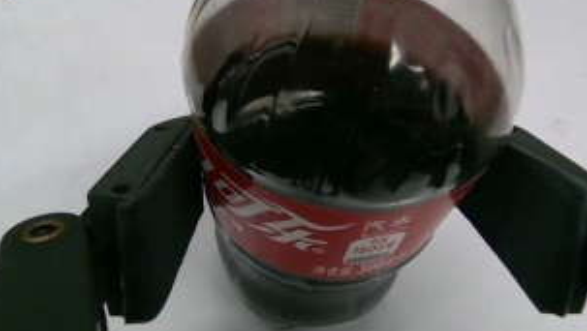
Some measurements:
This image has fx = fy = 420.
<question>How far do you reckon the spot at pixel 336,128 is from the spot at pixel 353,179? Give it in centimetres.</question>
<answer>~0.8cm.</answer>
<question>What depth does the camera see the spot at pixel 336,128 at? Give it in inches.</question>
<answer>~2.6in.</answer>
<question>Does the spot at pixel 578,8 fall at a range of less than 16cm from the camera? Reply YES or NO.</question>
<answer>NO.</answer>
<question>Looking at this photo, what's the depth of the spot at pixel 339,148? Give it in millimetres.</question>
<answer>~66mm.</answer>
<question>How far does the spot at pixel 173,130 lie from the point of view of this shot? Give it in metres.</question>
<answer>~0.095m.</answer>
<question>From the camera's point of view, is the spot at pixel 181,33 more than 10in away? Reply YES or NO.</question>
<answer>NO.</answer>
